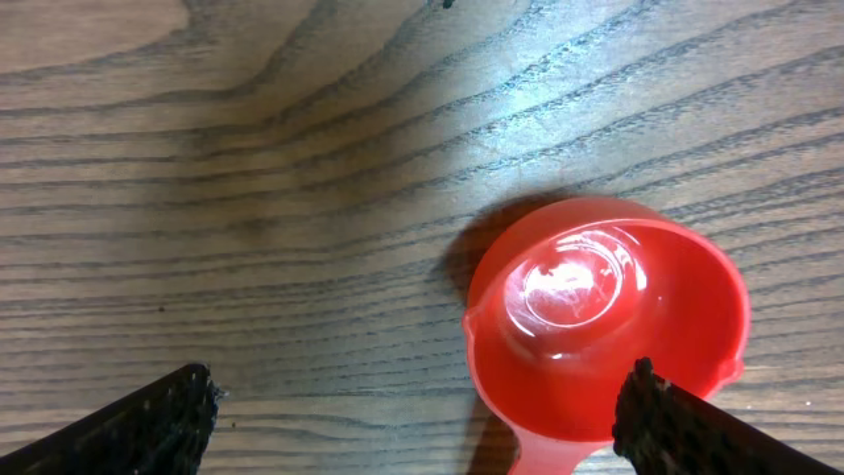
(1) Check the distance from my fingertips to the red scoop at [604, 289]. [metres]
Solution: Roughly 0.066 metres
